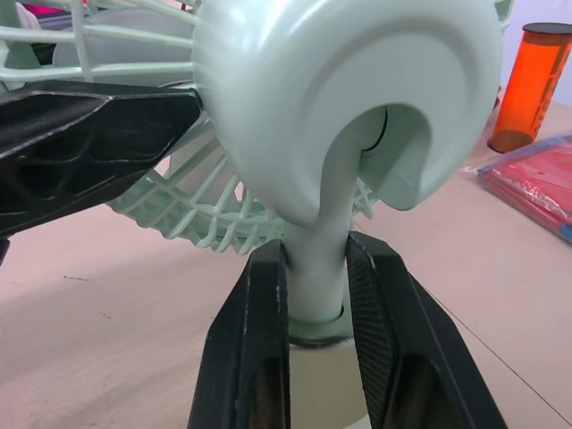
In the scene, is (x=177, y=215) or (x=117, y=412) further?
(x=117, y=412)

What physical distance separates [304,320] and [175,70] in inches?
2.90

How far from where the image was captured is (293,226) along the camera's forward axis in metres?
0.086

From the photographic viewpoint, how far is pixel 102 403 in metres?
0.183

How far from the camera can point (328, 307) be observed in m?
0.101

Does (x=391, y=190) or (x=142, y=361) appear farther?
(x=142, y=361)

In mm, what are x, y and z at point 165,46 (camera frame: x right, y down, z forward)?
(-25, -35, 72)

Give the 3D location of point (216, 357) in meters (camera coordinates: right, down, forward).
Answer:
(-0.012, 0.024, 0.060)

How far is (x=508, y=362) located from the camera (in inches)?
7.56

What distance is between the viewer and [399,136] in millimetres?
65

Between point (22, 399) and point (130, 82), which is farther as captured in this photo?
point (22, 399)

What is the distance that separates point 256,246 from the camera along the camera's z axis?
113 mm

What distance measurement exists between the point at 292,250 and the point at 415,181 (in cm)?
3.6

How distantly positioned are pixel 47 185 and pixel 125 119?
0.018m

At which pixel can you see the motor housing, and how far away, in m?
(357, 99), 0.055 m

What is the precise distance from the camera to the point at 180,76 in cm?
7.2

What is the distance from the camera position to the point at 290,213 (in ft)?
0.212

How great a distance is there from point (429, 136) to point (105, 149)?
0.186 ft
